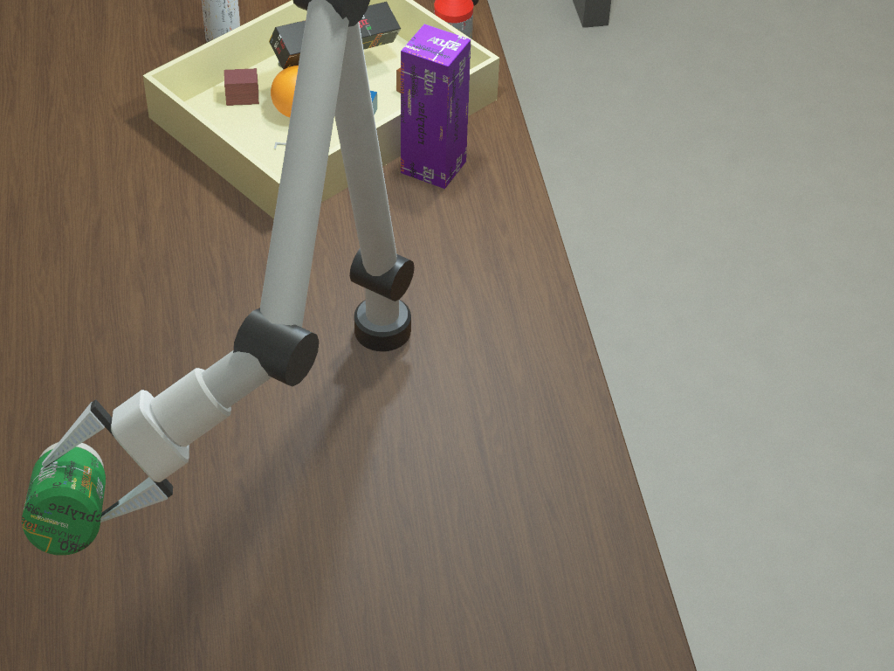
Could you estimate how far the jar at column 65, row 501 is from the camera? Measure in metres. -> 1.44 meters
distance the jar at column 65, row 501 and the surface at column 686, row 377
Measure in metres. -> 1.81 meters
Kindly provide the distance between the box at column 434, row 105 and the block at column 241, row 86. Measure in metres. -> 0.33 meters
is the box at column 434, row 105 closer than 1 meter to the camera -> no
